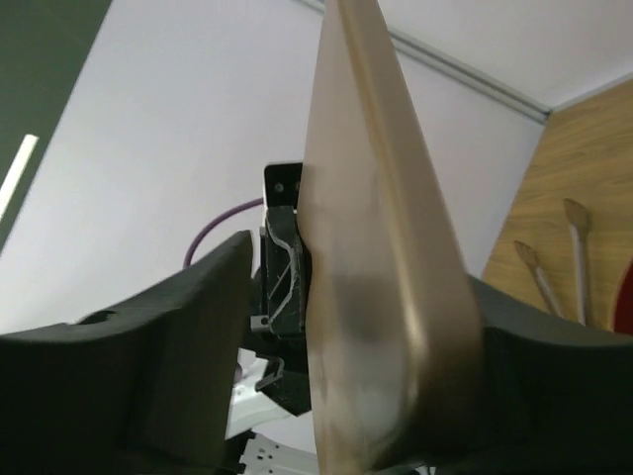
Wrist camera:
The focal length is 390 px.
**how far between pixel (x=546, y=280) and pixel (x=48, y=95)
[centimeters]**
110.3 cm

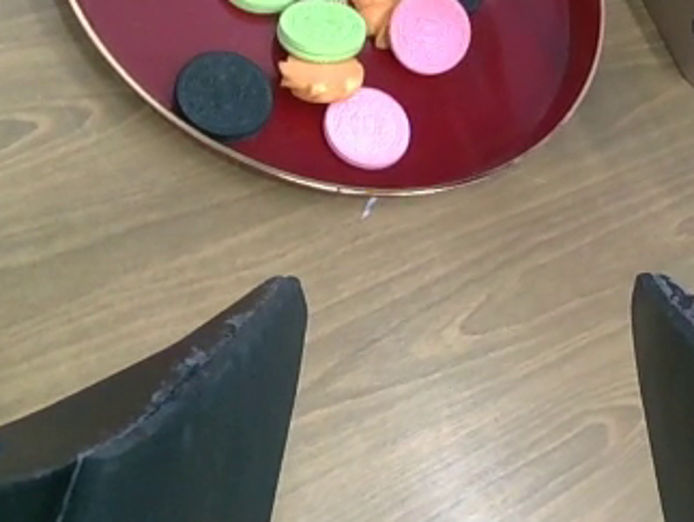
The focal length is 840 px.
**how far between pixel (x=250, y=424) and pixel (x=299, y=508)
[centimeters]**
25.8 cm

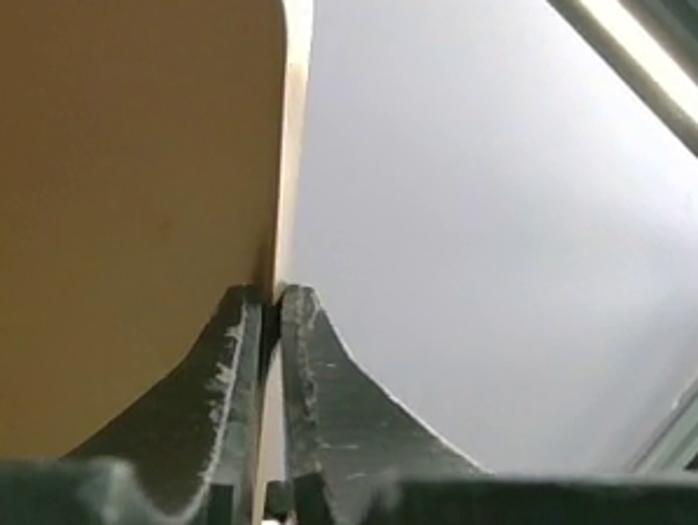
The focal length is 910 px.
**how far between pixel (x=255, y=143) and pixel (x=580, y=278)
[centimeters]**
82.9 cm

